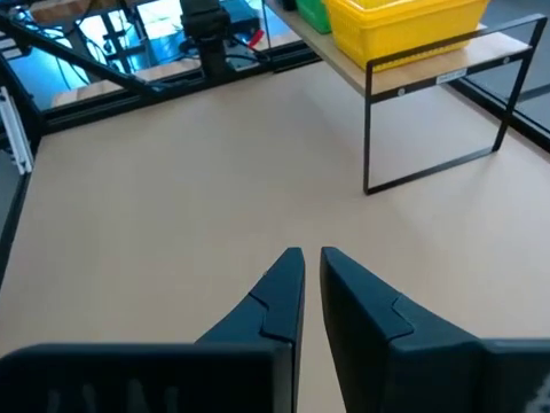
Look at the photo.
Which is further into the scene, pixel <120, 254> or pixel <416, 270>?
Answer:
pixel <120, 254>
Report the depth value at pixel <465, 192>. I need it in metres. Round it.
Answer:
0.46
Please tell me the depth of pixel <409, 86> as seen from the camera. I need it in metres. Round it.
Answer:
0.38
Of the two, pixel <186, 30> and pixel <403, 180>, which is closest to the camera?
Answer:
pixel <403, 180>
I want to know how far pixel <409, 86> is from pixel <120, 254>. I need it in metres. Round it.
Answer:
0.40
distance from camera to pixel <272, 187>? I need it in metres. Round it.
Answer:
0.53
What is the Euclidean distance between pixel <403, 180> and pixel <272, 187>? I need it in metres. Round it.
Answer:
0.18
